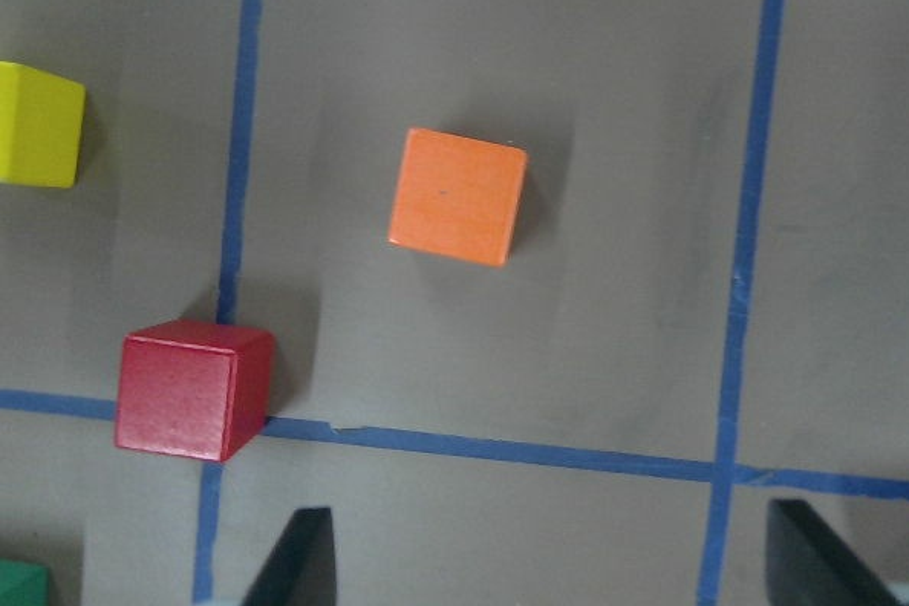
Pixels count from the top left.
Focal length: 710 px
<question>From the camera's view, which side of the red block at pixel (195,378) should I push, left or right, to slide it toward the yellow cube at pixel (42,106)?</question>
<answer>right</answer>
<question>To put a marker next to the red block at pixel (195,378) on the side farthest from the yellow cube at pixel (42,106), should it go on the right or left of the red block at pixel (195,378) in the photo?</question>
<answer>right</answer>
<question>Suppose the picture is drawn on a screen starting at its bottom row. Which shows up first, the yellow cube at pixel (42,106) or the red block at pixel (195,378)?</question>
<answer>the red block</answer>
